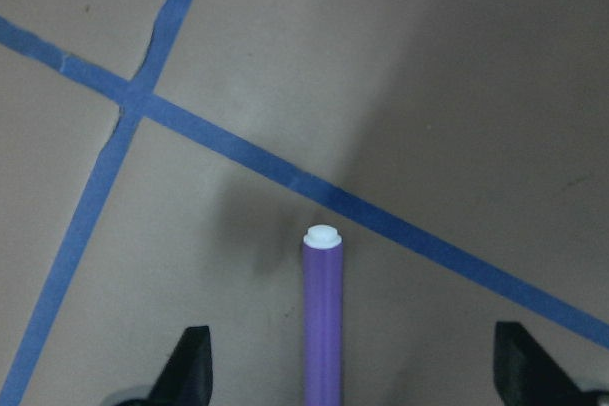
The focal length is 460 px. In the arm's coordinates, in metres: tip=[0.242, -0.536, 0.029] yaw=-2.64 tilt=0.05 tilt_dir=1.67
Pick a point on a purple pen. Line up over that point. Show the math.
Purple pen: at (323, 241)
Spot straight below the gripper: (345, 294)
Gap right in the image: about -0.009 m
Gap up in the image: about 0.023 m
Image right, in the arm's axes = (cos(yaw), sin(yaw)) = (cos(-2.64), sin(-2.64)) = (-0.877, -0.481)
Image up, in the arm's axes = (-sin(yaw), cos(yaw)) = (0.481, -0.877)
Move = gap right * image right + gap up * image up = -0.009 * (-0.877, -0.481) + 0.023 * (0.481, -0.877) = (0.019, -0.016) m
New position = tip + move = (0.242, -0.536) + (0.019, -0.016) = (0.261, -0.552) m
Length of the move = sqrt(0.019^2 + (-0.016)^2) = 0.025 m
Lined up to begin with (within 0.02 m)? 0.025 >= 0.02, so no
